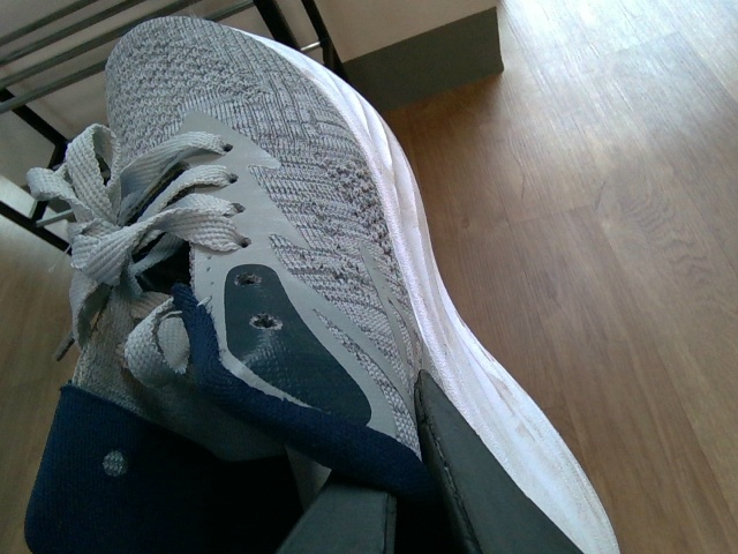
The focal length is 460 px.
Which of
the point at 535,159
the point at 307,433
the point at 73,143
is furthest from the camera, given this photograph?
the point at 535,159

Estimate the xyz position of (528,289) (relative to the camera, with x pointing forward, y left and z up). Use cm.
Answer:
(61.2, -21.2, -0.9)

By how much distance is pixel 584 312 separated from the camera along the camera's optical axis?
576 millimetres

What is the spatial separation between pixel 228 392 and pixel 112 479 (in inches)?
2.07

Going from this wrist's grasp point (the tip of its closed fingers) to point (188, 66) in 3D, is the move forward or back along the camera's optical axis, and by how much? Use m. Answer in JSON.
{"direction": "forward", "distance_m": 0.048}

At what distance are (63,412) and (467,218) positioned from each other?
2.104ft

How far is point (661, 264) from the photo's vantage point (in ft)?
1.88

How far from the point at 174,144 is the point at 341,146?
45 millimetres

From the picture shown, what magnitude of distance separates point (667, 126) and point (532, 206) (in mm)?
228

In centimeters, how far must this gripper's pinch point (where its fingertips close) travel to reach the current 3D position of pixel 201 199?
6.1

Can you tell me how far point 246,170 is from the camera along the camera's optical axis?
115 mm

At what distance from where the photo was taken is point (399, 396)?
77mm

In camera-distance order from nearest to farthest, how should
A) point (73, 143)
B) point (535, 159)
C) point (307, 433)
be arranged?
point (307, 433) → point (73, 143) → point (535, 159)

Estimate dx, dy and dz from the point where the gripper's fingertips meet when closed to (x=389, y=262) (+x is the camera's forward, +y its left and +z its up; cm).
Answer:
(0.9, 0.3, 2.7)

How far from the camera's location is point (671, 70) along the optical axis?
27.84 inches

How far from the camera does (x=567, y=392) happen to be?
53.8cm

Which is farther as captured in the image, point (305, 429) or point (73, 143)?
point (73, 143)

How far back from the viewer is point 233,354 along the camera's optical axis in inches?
2.73

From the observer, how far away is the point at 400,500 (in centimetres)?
6.6

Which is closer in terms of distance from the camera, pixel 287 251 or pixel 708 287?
pixel 287 251

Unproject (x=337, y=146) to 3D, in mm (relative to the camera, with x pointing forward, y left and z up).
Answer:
(129, 9, 38)

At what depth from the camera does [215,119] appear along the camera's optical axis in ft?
0.44

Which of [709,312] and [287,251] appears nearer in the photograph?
[287,251]

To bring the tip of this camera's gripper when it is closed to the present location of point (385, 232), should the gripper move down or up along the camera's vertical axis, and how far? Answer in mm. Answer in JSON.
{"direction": "up", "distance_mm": 35}

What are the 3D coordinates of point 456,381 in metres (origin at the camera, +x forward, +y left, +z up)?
(0.120, -0.023, -0.026)

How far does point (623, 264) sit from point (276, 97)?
57.5 cm

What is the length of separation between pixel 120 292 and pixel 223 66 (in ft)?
0.28
